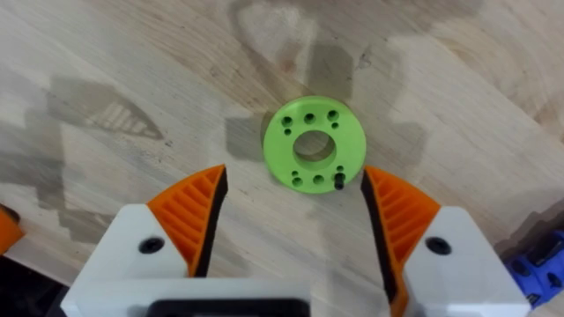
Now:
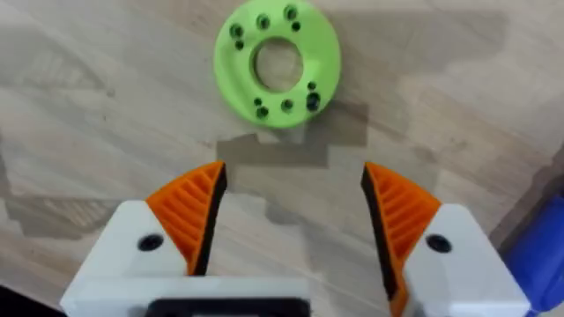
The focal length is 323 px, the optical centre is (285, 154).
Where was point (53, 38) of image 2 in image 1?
[125, 95]
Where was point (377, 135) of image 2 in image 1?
hidden
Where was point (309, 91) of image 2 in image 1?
[337, 171]
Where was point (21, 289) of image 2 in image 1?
[62, 279]
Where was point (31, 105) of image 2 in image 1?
[96, 143]
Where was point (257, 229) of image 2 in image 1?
[272, 257]
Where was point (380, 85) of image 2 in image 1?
[390, 168]
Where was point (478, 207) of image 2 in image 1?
hidden
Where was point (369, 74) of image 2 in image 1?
[384, 159]
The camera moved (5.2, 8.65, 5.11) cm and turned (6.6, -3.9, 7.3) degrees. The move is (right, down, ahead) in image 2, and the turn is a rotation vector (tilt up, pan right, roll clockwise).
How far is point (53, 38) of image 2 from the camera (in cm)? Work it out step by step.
Match in image 1: (125, 95)
Lens distortion: small
Corrected for the turn = (125, 95) rotated by (-6.6, 3.9, -7.3) degrees = (149, 152)
Shift in y = 152 - 38 = 114 px
Pixels from centre = 152 - 154 = -2 px
Depth = (focal length * move down - pixels from centre * move ahead) / shift = (323 * 8.65 - (-2) * 5.11) / 114 = (2793.95 - (-10.22)) / 114 = 2804.17 / 114 = 24.6 cm
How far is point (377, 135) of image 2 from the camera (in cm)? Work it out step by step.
Match in image 1: hidden, so can't triangulate
Depth by eye: about 25.8 cm
